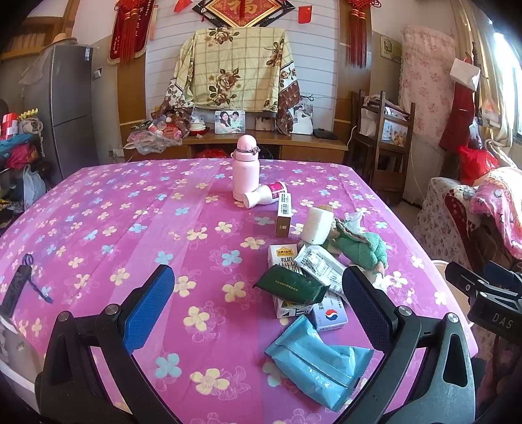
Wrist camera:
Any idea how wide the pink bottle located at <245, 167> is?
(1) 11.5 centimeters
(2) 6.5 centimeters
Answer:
(2) 6.5 centimeters
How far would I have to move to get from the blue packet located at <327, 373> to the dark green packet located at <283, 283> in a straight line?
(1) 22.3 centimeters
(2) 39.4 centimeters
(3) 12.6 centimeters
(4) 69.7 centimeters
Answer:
(3) 12.6 centimeters
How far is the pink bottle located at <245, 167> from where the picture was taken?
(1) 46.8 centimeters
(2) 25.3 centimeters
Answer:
(1) 46.8 centimeters
